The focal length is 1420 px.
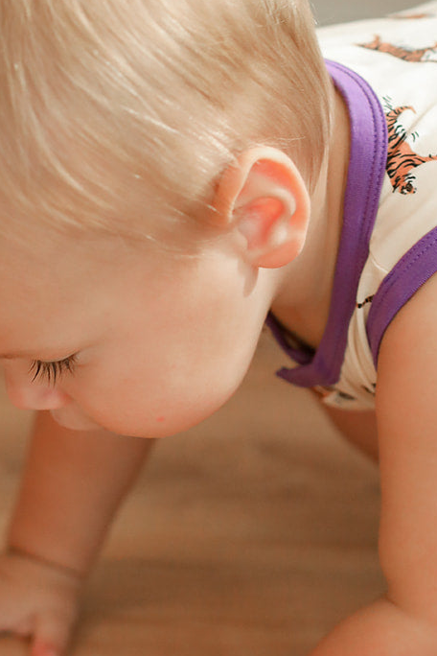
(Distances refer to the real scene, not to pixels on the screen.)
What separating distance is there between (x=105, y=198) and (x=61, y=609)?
288mm

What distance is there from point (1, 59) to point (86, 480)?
0.94ft

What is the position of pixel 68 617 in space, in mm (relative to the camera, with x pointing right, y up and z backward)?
(-68, -130, -663)

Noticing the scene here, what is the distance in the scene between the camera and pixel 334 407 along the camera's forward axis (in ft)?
2.32

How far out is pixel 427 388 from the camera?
1.65 feet

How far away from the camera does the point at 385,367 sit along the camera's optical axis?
519 mm

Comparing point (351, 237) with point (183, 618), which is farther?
point (183, 618)

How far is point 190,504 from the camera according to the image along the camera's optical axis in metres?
0.77

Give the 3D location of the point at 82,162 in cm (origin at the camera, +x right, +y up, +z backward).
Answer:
(-4, 5, -43)

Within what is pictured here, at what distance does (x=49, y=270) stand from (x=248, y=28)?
0.10 metres

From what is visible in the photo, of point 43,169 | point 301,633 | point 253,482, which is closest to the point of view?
point 43,169

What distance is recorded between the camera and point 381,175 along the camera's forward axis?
0.53 m

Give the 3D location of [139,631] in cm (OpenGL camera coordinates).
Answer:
(-4, -14, -67)

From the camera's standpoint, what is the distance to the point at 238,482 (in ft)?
2.62

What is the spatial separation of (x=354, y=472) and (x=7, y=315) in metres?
0.41

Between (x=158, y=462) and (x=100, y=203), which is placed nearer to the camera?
(x=100, y=203)

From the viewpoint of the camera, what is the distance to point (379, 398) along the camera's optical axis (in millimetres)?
519

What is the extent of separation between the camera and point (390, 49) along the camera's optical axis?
593 mm

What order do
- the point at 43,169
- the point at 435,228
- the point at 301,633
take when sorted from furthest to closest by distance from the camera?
1. the point at 301,633
2. the point at 435,228
3. the point at 43,169

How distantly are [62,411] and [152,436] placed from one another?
1.4 inches

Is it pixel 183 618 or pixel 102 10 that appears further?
pixel 183 618

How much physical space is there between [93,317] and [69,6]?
10 centimetres

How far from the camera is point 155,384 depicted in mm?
485
